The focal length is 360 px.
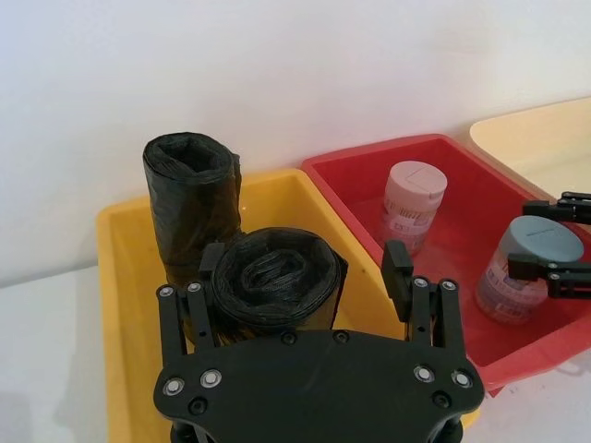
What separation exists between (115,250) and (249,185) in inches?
5.00

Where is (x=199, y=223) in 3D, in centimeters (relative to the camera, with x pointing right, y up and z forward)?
(-5.0, -0.1, 19.3)

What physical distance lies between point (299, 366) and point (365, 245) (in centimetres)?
18.7

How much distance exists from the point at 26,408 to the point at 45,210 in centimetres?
14.9

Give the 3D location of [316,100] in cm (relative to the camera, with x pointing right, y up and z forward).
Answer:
(2.0, 11.3, 33.3)

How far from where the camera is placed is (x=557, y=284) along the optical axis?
218mm

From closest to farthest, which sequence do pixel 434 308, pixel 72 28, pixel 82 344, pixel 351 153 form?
pixel 434 308 → pixel 72 28 → pixel 82 344 → pixel 351 153

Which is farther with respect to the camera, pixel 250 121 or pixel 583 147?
pixel 583 147

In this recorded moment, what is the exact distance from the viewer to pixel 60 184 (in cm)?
29.1

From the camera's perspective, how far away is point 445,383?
0.102 metres

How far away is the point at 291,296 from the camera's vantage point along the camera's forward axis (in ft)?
0.462

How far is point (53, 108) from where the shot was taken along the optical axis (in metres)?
0.255

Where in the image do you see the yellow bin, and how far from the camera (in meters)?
(125, 305), 0.253 meters

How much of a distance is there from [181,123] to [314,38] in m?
0.129

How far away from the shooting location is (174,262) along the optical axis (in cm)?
21.4

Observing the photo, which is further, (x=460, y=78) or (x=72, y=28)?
(x=460, y=78)

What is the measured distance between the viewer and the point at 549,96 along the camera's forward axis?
0.489 meters

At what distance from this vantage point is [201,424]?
93 millimetres
